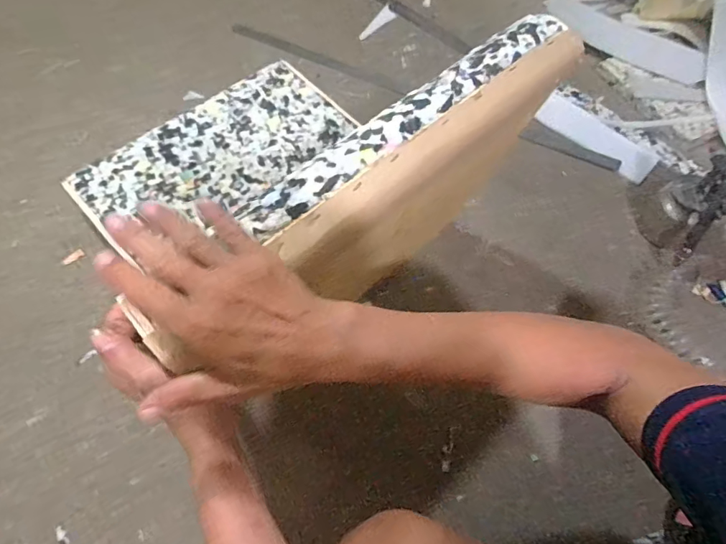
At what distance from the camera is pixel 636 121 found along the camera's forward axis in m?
1.034

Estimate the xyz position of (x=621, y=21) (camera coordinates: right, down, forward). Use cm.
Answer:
(67.4, -65.2, 114.2)

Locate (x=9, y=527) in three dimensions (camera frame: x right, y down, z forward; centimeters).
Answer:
(-51.1, 37.2, 72.4)

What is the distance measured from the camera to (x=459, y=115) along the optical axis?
1.375ft

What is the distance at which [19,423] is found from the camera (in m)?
0.786

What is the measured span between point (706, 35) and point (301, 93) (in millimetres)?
935

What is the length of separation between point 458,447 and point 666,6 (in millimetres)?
1118

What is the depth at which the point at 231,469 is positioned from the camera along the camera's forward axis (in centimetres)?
38.4

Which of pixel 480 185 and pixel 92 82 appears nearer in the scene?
pixel 480 185

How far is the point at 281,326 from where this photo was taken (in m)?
0.307

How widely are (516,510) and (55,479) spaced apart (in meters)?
0.708

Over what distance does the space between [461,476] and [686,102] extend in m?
0.993

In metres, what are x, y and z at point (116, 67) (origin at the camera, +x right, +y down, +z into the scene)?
(-0.641, -0.538, 1.277)

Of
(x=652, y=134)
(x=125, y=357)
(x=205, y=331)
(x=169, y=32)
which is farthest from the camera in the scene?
(x=169, y=32)

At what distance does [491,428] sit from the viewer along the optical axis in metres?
0.748

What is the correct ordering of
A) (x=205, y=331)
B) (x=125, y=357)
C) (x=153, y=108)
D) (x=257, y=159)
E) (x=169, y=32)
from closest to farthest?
(x=205, y=331) < (x=125, y=357) < (x=257, y=159) < (x=153, y=108) < (x=169, y=32)

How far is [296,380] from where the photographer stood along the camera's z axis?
31.3 cm

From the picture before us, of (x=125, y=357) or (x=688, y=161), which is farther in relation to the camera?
(x=688, y=161)

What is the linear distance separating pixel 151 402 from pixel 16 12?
61.59 inches

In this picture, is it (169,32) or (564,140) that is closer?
(564,140)

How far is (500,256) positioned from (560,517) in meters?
0.457

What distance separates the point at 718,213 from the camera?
0.712 meters

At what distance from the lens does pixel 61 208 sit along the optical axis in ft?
3.260
